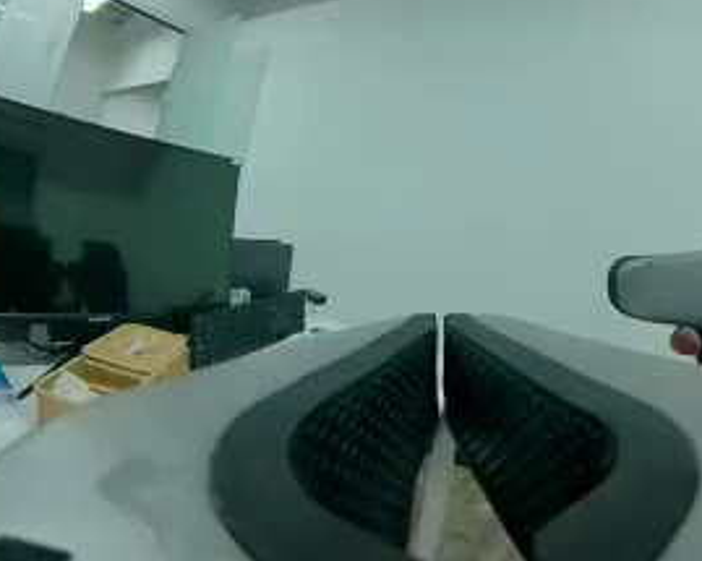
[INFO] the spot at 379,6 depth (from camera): 201 cm
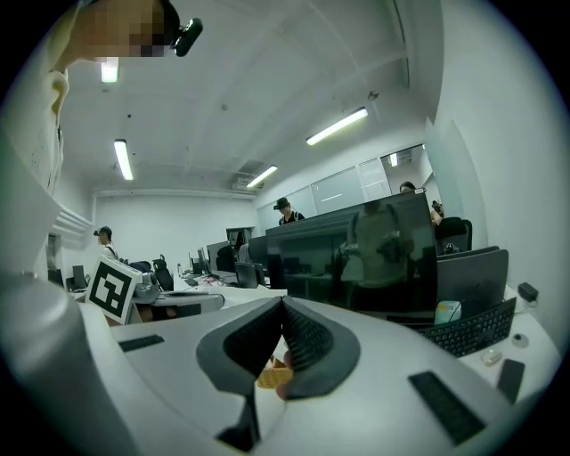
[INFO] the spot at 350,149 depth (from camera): 241 cm
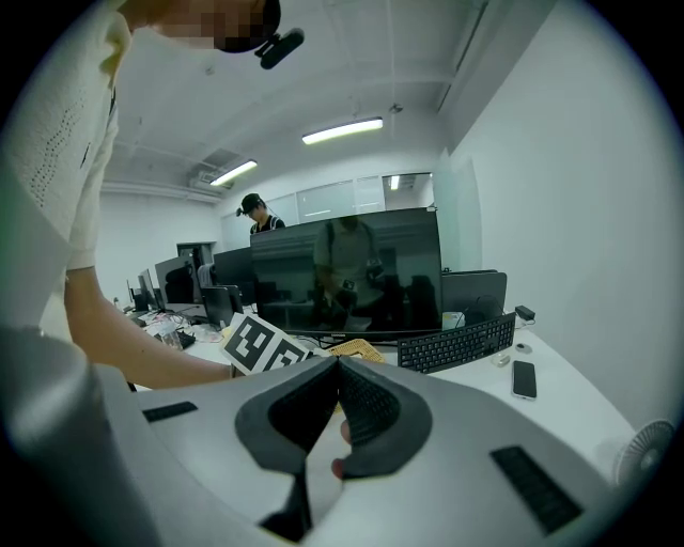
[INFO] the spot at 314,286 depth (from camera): 49 cm
